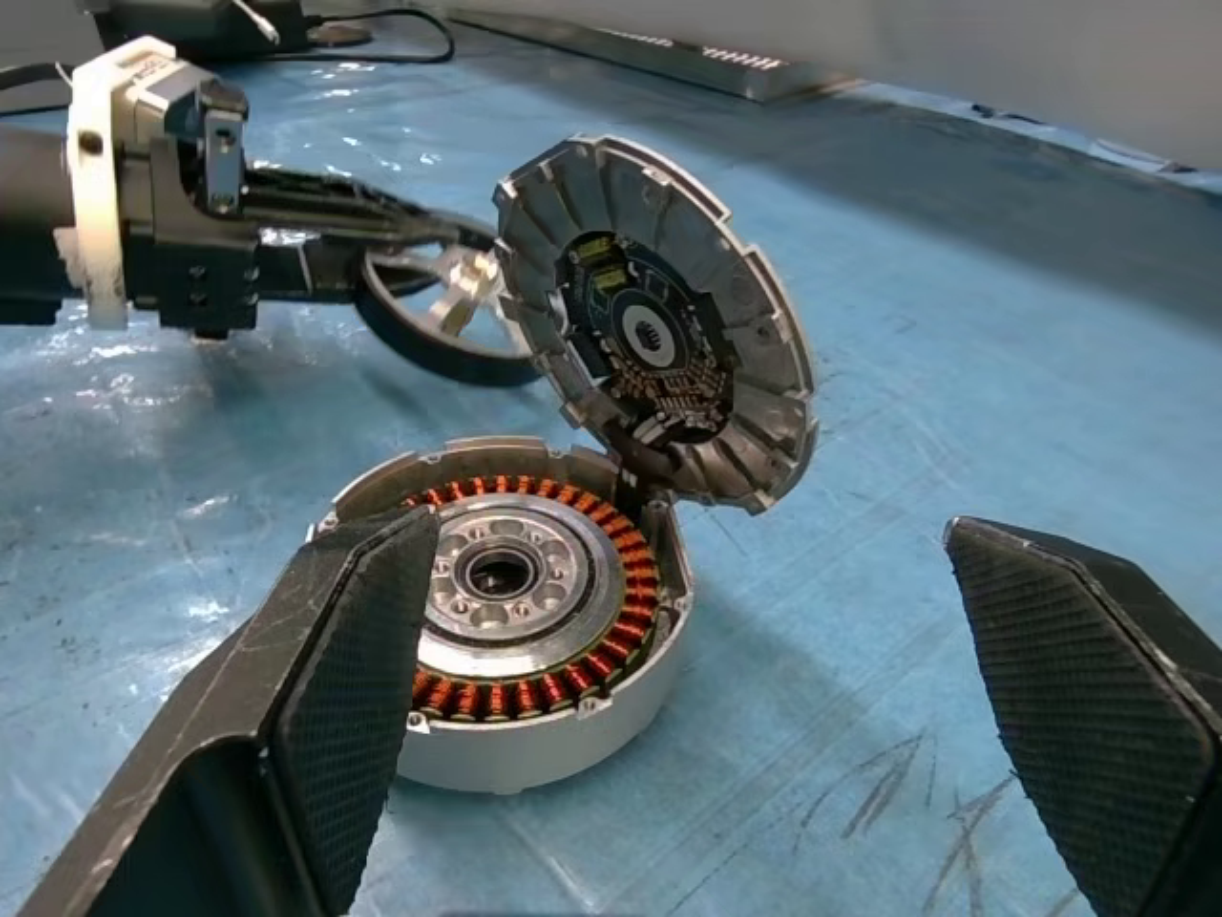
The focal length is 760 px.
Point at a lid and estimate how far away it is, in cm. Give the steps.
Pixel: (659, 323)
Edge pixels: (558, 146), (763, 509)
Size in the image = √((763 - 558)² + (509 - 146)²) = 417 px
True size ≈ 8.8 cm
Depth = focal length · true size / size in the image = 760 · 8.8 / 417 = 16.0 cm
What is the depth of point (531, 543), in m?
0.189
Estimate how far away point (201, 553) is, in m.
0.222
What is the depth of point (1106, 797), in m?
0.071
